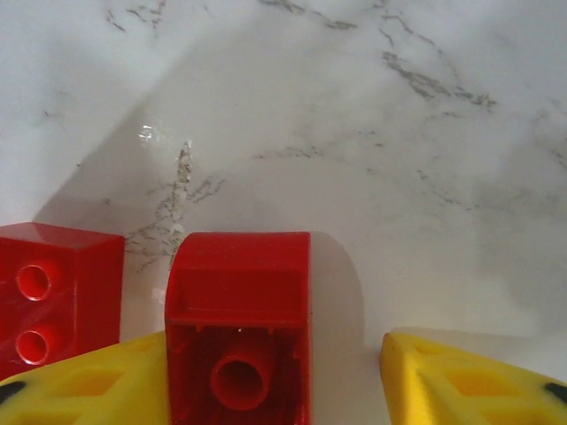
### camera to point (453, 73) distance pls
0.084 m.

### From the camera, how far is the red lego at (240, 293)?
0.079 m.

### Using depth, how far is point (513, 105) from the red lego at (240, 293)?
0.079 m.

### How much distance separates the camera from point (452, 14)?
0.083 m.

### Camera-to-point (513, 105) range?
0.084 m.

